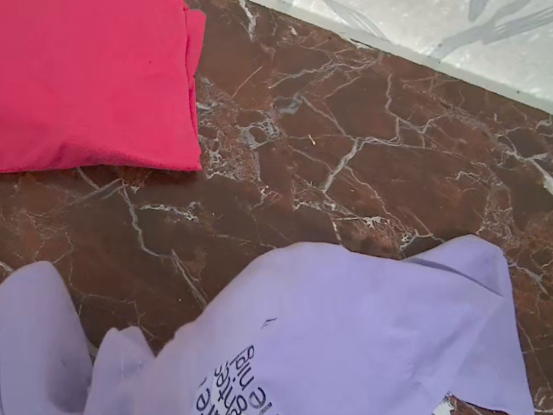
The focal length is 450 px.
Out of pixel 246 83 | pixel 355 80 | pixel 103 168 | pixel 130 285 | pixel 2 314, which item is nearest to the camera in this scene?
pixel 2 314

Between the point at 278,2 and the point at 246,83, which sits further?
the point at 278,2

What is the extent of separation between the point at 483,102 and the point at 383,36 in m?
0.138

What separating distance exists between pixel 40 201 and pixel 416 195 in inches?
14.97

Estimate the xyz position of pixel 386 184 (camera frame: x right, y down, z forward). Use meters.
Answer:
(0.104, -0.022, 0.514)

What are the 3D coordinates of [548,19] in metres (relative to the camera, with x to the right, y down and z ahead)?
(0.288, -0.198, 0.603)

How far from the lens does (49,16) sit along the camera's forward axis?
0.401m

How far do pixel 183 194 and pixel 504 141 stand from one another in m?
0.389

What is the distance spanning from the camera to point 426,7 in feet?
1.965

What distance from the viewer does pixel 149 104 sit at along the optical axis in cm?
41.3

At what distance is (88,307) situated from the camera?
0.344 meters

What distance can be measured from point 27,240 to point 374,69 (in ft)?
1.427

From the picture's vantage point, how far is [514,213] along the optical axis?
56.2 cm

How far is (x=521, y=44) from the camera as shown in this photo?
2.068ft

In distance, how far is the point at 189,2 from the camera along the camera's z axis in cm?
51.8

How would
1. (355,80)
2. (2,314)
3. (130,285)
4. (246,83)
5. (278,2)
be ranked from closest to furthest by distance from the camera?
(2,314) → (130,285) → (246,83) → (355,80) → (278,2)

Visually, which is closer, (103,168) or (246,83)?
(103,168)

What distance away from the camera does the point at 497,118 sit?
24.26 inches

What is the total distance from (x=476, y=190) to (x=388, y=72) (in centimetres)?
15.6

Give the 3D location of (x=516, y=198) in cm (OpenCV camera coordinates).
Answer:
(24.4, -0.9, 57.2)

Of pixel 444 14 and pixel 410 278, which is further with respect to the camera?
pixel 444 14

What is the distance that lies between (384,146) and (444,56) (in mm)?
192

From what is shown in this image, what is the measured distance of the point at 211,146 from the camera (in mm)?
451
